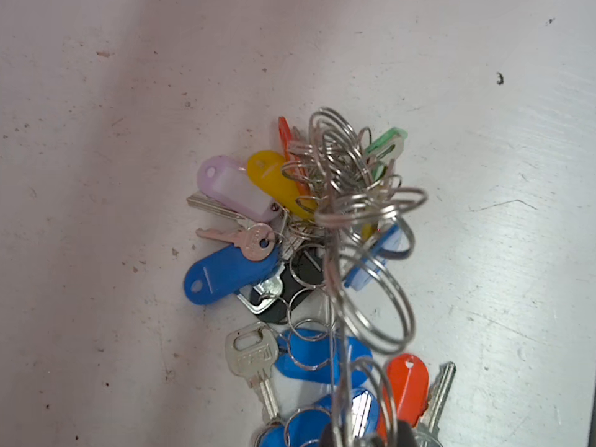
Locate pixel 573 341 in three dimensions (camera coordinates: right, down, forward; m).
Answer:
(0.139, 0.056, 0.191)

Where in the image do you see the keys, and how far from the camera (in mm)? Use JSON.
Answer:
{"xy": [255, 239], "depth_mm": 216}

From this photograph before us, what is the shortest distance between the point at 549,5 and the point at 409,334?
7.75 inches

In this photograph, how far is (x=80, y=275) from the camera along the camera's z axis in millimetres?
228

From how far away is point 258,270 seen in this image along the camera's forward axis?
21.1 centimetres

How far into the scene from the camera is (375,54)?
0.756 ft

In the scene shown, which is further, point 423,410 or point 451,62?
point 451,62

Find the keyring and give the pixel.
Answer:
(330, 298)

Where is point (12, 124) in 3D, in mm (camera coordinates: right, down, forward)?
(-148, -49, 247)

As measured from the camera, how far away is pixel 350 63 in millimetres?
231

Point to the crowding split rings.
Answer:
(348, 171)

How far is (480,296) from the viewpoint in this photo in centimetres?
20.1

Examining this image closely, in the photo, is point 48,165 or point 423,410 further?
point 48,165

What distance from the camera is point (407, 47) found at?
22.9 cm

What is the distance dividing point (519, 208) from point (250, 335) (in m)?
0.152

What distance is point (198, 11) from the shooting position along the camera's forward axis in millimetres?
248

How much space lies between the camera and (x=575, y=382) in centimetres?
18.8

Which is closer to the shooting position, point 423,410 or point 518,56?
point 423,410

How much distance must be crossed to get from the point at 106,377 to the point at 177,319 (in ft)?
0.131

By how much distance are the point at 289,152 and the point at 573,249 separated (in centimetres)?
15.7
